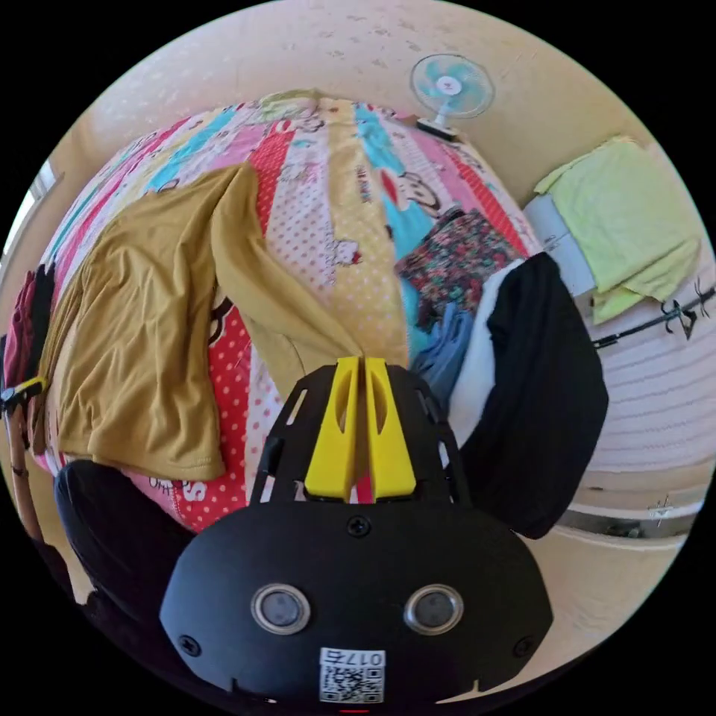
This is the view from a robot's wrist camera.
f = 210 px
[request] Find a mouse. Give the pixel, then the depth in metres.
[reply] No mouse visible.
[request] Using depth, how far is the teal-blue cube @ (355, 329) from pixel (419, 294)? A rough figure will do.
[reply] No teal-blue cube in view.
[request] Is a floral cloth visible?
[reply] Yep.
